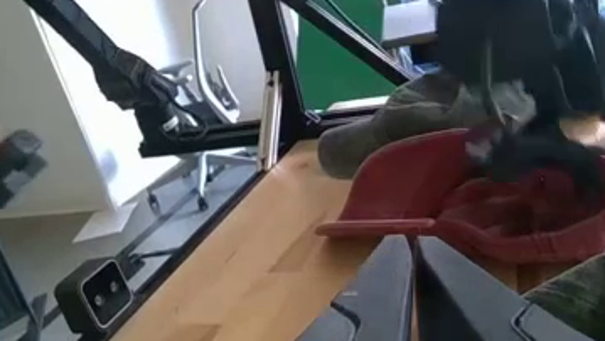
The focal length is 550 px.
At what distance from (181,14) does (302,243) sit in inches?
122.10

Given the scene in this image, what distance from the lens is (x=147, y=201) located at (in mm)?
3365

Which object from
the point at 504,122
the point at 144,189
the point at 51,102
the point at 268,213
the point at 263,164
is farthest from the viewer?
the point at 144,189

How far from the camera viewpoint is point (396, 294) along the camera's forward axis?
0.253ft

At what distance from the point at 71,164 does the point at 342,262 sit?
286.9cm

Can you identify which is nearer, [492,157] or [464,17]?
[464,17]

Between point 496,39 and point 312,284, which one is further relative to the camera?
point 312,284

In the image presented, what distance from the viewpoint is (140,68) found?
0.89 meters

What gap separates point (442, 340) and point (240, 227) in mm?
516

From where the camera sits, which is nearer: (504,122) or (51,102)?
(504,122)

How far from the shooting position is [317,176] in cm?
67.2

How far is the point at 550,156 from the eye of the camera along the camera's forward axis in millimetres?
367

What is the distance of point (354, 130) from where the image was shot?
64.7 cm

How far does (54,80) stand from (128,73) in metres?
2.20

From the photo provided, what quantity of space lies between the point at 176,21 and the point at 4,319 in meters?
1.84

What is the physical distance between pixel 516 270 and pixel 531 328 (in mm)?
353

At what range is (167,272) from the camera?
53.4 cm

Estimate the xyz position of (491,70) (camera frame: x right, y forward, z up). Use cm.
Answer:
(10.6, 29.7, 5.6)

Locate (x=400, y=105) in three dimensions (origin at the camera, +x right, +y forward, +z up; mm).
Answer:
(112, 610, 73)

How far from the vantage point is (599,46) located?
1.060 feet

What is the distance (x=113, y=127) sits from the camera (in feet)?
10.23

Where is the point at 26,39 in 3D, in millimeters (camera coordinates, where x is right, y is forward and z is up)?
(-1302, 2774, 623)

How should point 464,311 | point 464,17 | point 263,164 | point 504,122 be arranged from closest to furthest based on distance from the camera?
point 464,311 < point 464,17 < point 504,122 < point 263,164
